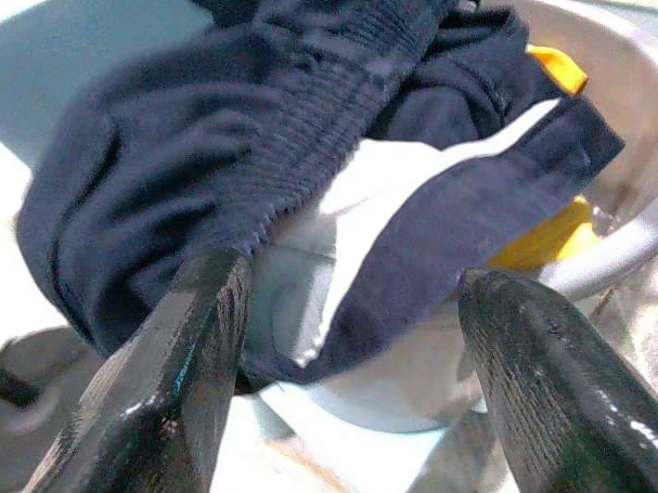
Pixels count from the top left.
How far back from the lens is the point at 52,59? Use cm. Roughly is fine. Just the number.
29
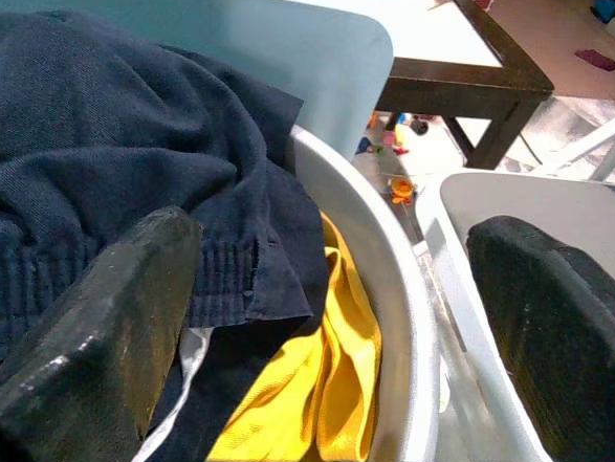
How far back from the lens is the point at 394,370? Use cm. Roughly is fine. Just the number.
22
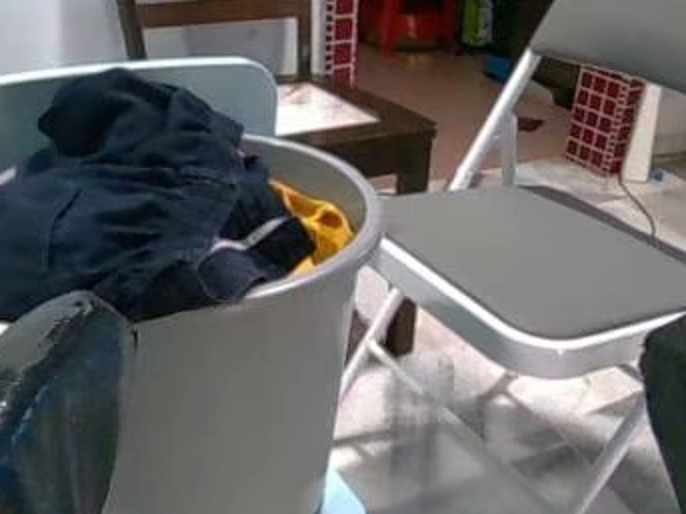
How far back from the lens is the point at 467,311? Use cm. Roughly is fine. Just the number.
85
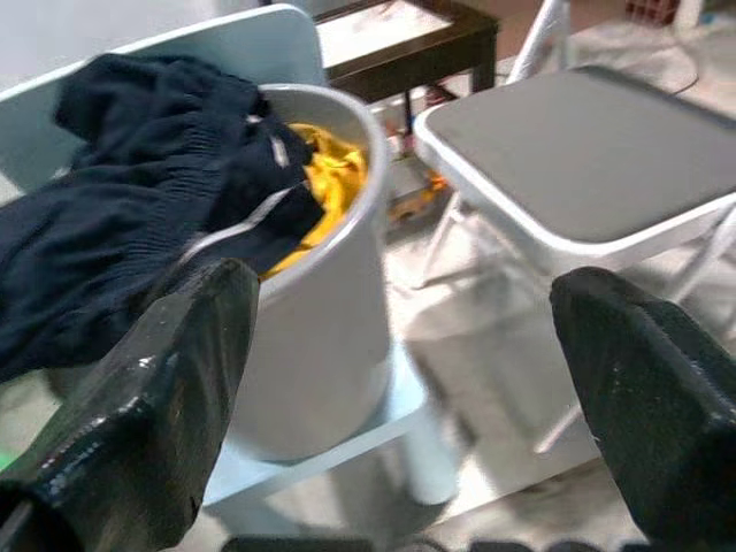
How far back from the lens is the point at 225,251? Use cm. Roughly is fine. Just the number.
32
